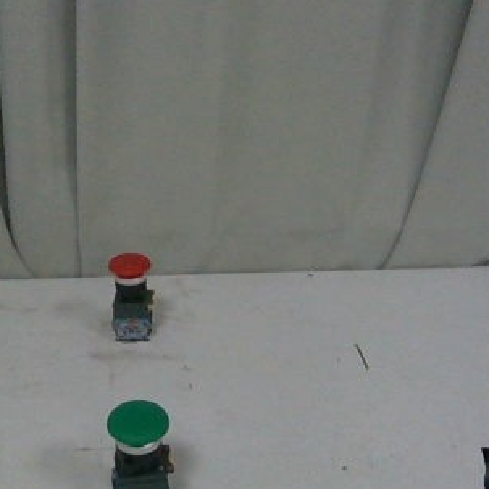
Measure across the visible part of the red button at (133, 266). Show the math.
Real size ≈ 3.7 cm
Edge pixels: (108, 266), (150, 266)
Apparent size = 150 − 108 = 42 px
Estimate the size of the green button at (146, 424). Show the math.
Real size ≈ 3.8 cm
Edge pixels: (107, 424), (168, 424)
Apparent size = 168 − 107 = 61 px
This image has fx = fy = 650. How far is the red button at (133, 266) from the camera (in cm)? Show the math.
Depth = focal length × real size / apparent size = 650 × 3.7 / 42 = 57.3 cm
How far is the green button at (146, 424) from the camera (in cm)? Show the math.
Depth = focal length × real size / apparent size = 650 × 3.8 / 61 = 40.5 cm
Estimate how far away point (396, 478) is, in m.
0.45
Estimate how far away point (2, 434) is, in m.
0.50
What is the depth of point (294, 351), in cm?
58.1
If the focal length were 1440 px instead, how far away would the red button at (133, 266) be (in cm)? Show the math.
Depth = focal length × real size / apparent size = 1440 × 3.7 / 42 = 126.9 cm
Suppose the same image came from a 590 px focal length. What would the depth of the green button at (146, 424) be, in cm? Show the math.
Depth = focal length × real size / apparent size = 590 × 3.8 / 61 = 36.8 cm
